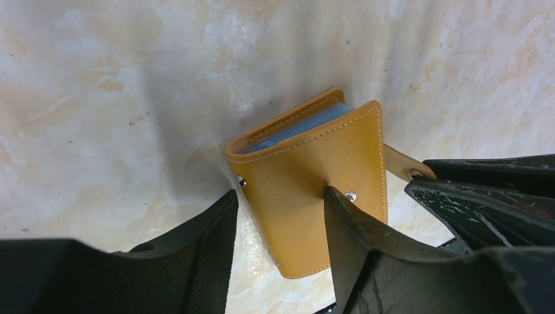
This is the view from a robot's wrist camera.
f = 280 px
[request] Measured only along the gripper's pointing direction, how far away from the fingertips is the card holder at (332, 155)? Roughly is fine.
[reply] About 1 cm, forward only.
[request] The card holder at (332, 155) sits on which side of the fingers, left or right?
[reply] The card holder at (332, 155)? right.
